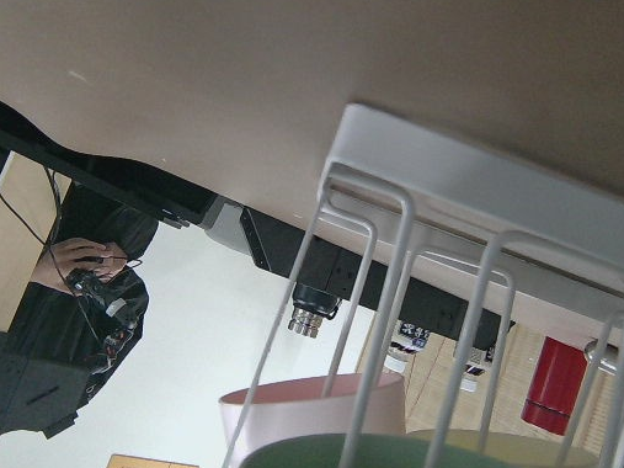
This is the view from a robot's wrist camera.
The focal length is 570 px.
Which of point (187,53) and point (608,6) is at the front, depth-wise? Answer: I'd say point (608,6).
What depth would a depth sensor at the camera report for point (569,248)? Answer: About 13.7 centimeters from the camera.
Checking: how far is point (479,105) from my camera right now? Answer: Close to 10.8 centimeters.
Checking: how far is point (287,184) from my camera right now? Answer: About 29.0 centimeters.
